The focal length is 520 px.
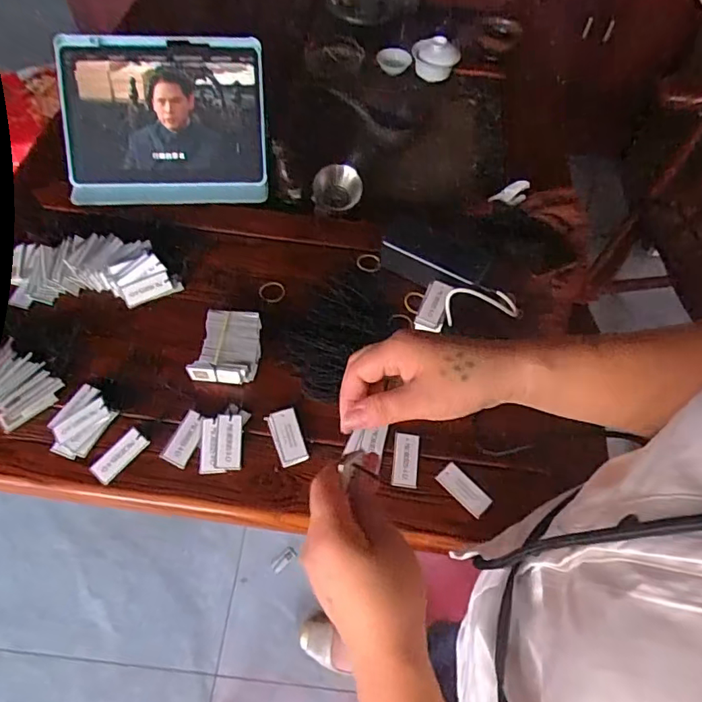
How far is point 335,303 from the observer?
2.119ft

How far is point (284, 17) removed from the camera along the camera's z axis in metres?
0.97

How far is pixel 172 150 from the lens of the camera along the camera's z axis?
0.73 m

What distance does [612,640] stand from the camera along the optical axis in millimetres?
181

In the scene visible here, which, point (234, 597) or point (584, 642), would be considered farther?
point (234, 597)

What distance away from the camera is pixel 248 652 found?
1113 mm

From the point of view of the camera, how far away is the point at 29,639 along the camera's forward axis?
3.787 feet

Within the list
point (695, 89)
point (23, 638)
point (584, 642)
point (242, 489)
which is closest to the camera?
point (584, 642)

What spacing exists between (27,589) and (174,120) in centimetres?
109.3

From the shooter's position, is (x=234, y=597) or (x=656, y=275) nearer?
(x=234, y=597)

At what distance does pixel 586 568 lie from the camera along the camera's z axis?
8.89 inches

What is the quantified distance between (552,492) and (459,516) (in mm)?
96

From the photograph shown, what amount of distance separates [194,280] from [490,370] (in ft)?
1.50

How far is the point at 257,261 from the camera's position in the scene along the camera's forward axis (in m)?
0.69

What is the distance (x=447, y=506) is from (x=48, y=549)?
1.08 meters

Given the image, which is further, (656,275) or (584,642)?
(656,275)

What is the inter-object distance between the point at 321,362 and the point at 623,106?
1.22m

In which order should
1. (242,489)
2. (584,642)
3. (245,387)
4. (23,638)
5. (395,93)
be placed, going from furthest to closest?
(23,638) → (395,93) → (245,387) → (242,489) → (584,642)

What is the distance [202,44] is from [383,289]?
42.2cm

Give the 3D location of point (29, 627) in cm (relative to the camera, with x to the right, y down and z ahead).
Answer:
(-71.7, 61.6, 116.3)

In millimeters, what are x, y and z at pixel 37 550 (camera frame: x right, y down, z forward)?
(-721, 459, 1200)

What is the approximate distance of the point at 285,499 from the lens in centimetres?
52.4

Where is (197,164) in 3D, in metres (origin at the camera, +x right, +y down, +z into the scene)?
(-0.217, -0.264, 0.737)
